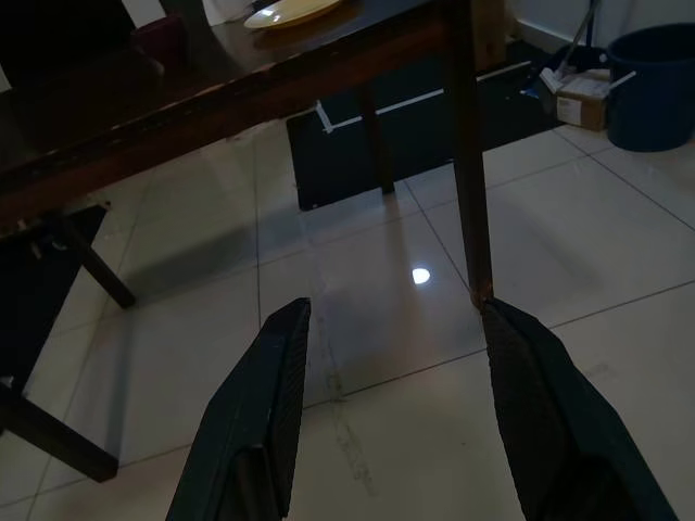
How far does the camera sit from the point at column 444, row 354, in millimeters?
The camera is 979 mm from the point at column 444, row 354.
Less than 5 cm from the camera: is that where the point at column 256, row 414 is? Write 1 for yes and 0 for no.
0
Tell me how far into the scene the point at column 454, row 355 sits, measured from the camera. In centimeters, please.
97.0 cm.
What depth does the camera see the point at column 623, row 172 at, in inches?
Approximately 50.0 in.
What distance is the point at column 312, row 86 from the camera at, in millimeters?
Roughly 618 mm from the viewpoint.
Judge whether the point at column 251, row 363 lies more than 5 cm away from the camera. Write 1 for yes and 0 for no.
1
